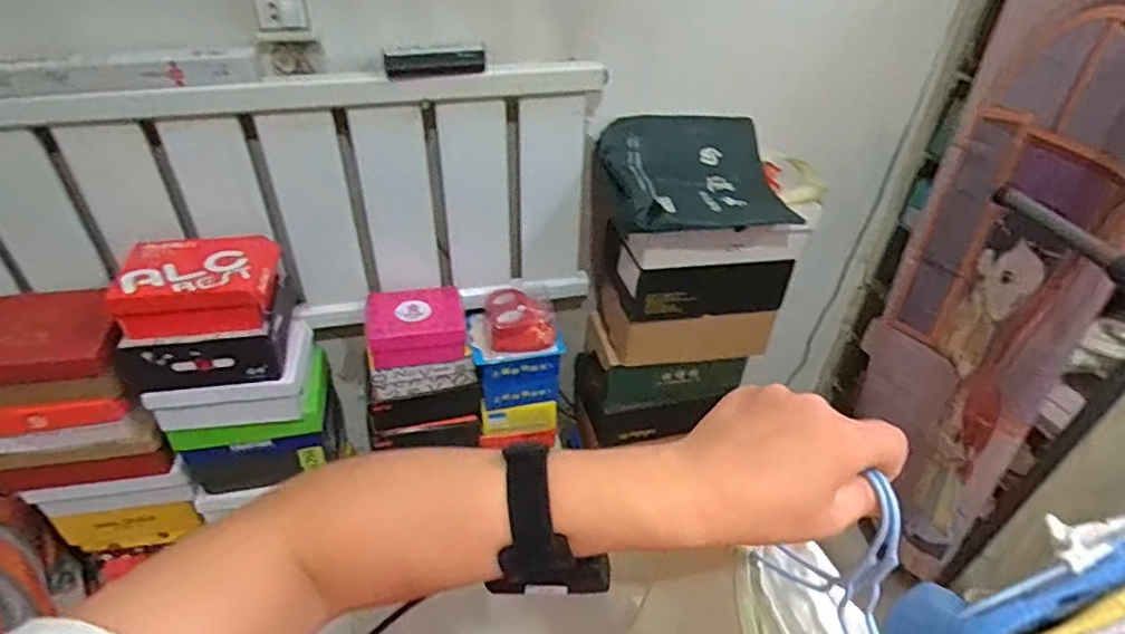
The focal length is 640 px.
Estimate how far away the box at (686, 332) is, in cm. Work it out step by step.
Edge pixels: (599, 316), (767, 345)
Real size ≈ 36.5 cm
Size in the image = √((767 - 599)² + (345 - 316)²) = 170 px
Distance from the camera = focal length · real size / size in the image = 640 · 36.5 / 170 = 137.4 cm
